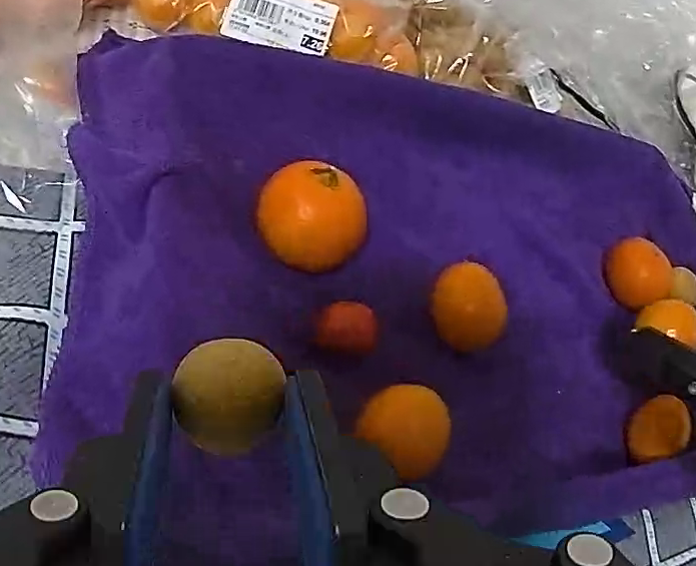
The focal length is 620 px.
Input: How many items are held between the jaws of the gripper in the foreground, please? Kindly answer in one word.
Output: One
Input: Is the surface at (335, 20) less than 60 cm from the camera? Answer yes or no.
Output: Yes.
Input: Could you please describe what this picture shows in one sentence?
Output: A gripper holds a brownish round fruit over a purple towel with several orange fruits and a small reddish one on it, with bagged items behind.
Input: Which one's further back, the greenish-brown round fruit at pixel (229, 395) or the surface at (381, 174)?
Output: The surface at (381, 174).
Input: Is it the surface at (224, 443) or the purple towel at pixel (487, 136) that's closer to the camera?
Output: The surface at (224, 443).
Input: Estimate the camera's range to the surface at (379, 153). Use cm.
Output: About 30.2 cm.
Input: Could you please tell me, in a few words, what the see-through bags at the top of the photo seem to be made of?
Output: Clear, thin plastic
